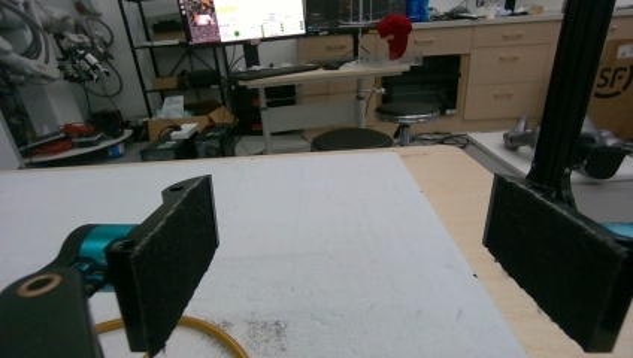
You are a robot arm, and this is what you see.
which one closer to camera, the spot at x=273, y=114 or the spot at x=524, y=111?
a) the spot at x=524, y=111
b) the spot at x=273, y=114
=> b
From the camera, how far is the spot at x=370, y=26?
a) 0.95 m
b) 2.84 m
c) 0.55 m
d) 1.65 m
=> d
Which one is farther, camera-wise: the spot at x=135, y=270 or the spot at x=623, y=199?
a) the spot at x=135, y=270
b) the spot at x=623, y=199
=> b
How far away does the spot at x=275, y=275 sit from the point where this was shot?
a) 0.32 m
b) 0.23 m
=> b
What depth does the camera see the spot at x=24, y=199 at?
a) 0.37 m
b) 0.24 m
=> a
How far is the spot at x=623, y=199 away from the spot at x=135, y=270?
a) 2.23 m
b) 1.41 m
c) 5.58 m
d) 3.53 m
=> a
